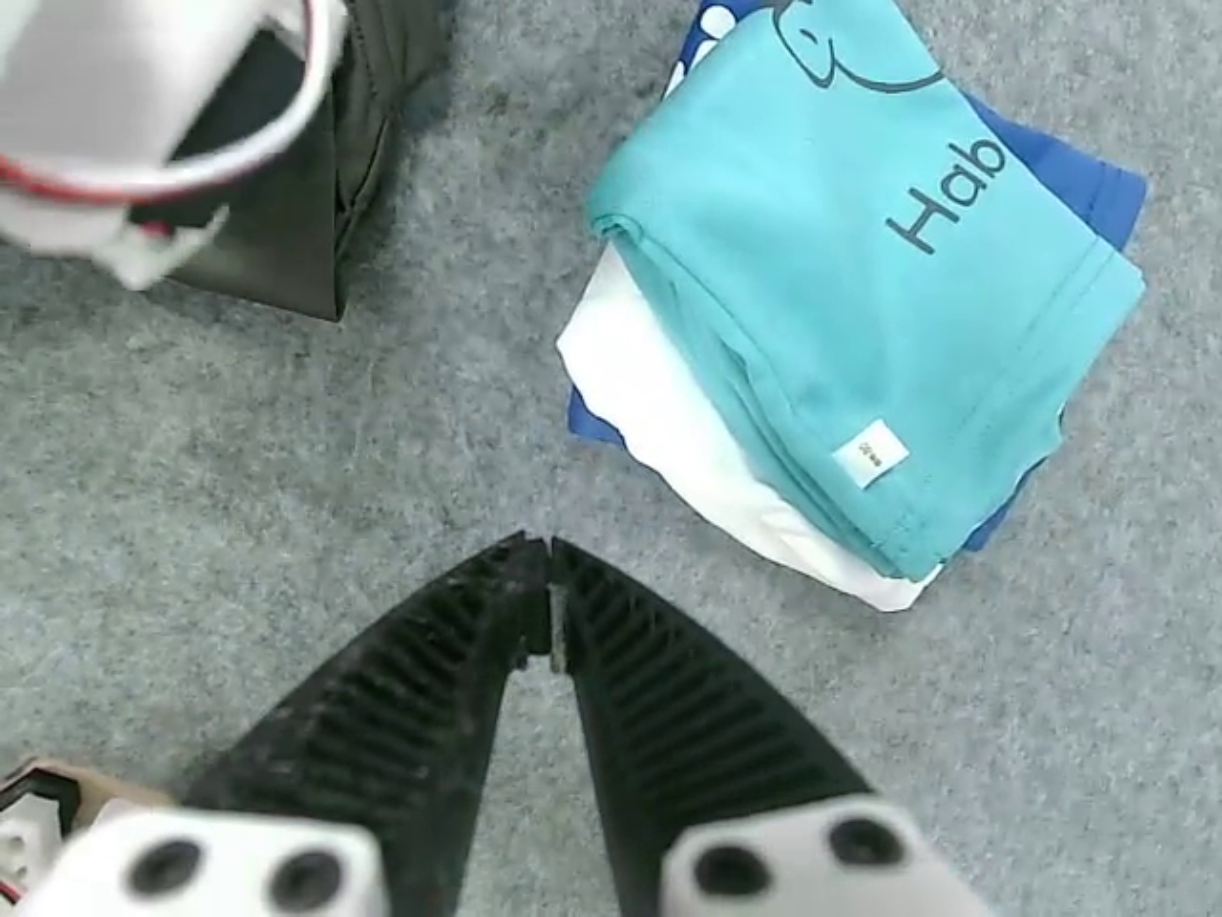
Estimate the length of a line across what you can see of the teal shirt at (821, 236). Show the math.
True size: about 16.2 cm
Opposite edges: (681, 84), (1032, 465)
Size in the image = sqrt((1032 - 681)^2 + (465 - 84)^2) = 518 px
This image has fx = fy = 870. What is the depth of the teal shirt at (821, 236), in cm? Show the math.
Distance = focal length * true size / size in the image = 870 * 16.2 / 518 = 27.2 cm
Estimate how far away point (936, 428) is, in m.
0.266
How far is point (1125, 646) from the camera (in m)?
0.367
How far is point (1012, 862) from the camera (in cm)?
36.5
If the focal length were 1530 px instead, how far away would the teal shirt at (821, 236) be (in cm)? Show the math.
Distance = focal length * true size / size in the image = 1530 * 16.2 / 518 = 47.8 cm
